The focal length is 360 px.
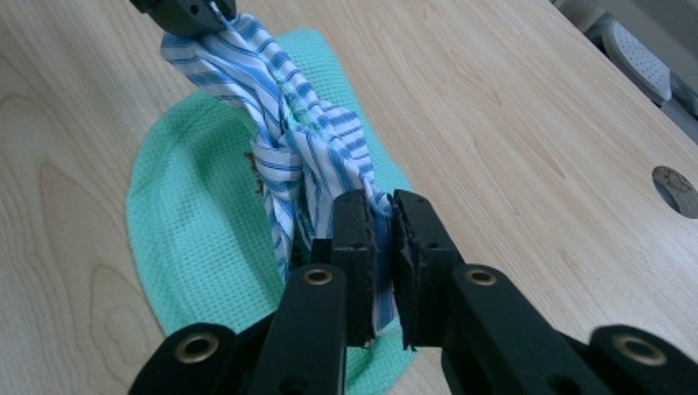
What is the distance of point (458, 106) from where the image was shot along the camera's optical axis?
10.36 inches

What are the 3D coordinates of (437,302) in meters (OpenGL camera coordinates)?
(0.018, -0.022, -0.073)

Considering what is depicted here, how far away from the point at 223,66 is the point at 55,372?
0.126m

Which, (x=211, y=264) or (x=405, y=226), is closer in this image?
(x=405, y=226)

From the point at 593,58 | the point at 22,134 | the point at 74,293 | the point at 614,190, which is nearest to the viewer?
the point at 74,293

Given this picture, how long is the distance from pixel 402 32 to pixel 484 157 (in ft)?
0.402

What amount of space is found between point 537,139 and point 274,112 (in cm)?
23.7

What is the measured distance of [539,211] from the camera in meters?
0.237

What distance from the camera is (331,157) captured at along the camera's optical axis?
9.5 cm

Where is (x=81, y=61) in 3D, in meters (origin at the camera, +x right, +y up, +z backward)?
(-0.144, 0.073, -0.191)

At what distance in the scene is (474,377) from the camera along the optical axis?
0.061m

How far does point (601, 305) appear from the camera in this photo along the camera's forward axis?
216 mm

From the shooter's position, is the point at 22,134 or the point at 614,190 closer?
the point at 22,134

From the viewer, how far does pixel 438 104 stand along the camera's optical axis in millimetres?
257

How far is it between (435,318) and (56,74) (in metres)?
0.219

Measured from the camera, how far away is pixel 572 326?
0.203m

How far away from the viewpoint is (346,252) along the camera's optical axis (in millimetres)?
73

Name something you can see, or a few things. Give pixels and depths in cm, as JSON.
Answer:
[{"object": "grommet", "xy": [677, 188], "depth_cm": 31.1}, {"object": "striped cloth", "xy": [283, 140], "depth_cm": 10.4}]
